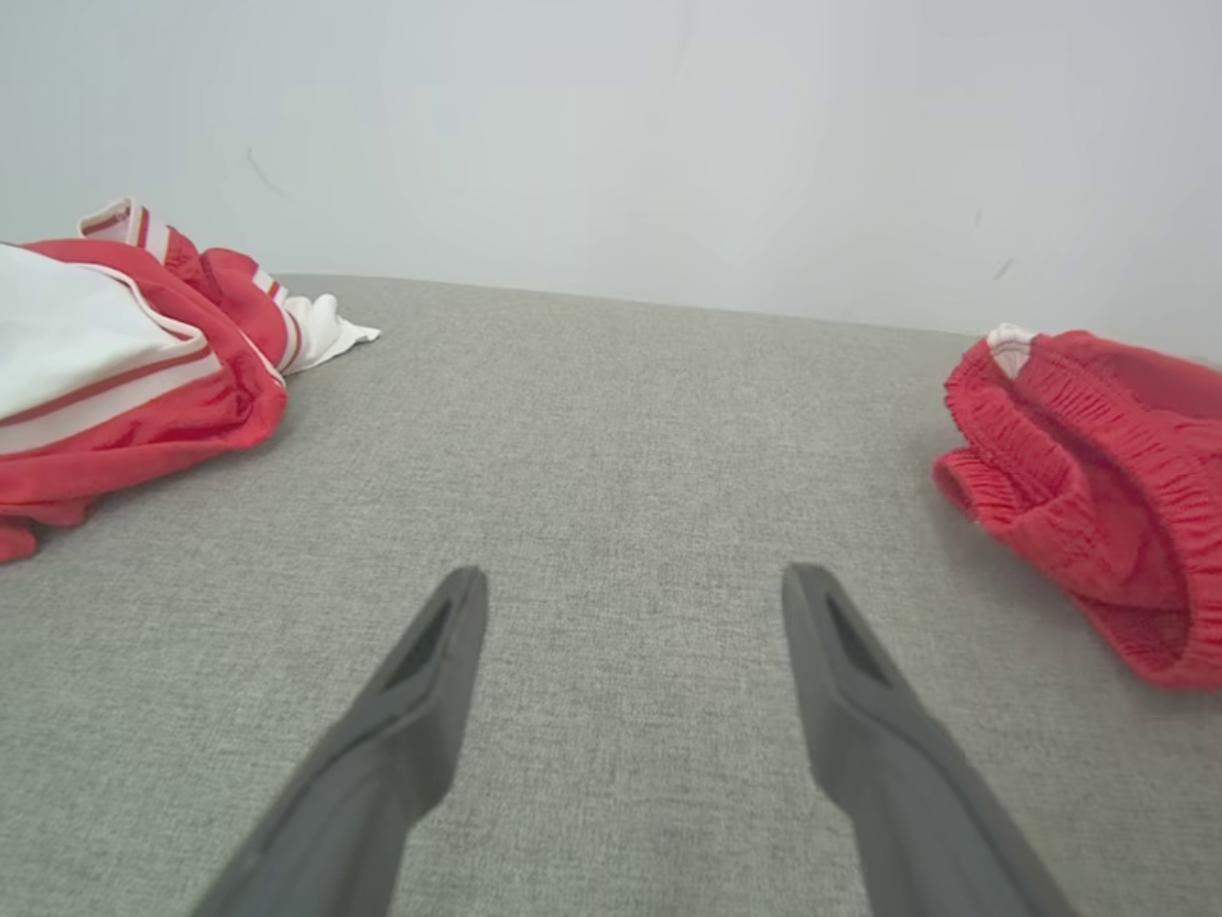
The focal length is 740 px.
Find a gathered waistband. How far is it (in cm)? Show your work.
Pixel: (1110, 490)
Endpoints: (1060, 581), (1183, 449)
Size in pixels = sqrt((1183 - 1060)^2 + (581 - 449)^2) = 180 px
Real size: about 4.8 cm
Depth = focal length * real size / size in pixels = 740 * 4.8 / 180 = 19.7 cm
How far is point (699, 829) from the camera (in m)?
0.179
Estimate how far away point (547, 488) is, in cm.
26.8
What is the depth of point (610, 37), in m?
0.516
